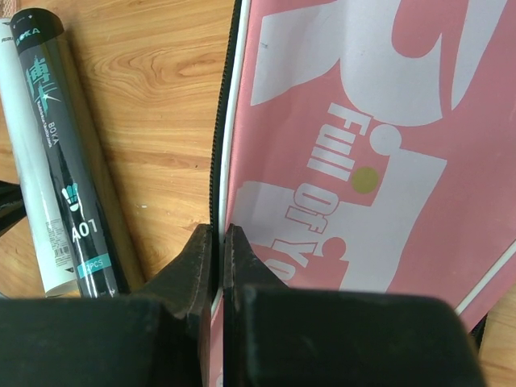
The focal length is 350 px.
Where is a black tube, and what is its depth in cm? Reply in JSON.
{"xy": [56, 96], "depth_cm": 40.1}
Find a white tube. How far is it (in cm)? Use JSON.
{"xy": [56, 269], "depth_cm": 39.5}
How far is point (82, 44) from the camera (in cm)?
46.2
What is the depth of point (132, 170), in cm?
39.9
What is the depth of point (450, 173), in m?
0.178
